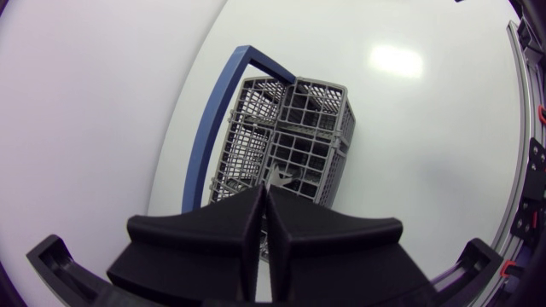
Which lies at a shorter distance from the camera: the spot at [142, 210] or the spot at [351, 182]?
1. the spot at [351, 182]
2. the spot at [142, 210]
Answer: 1
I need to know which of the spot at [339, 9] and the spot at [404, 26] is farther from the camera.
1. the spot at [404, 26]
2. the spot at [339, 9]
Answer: 2
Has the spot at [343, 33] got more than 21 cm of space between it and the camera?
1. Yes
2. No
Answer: 1
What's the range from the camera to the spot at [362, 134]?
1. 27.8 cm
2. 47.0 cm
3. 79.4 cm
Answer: 1
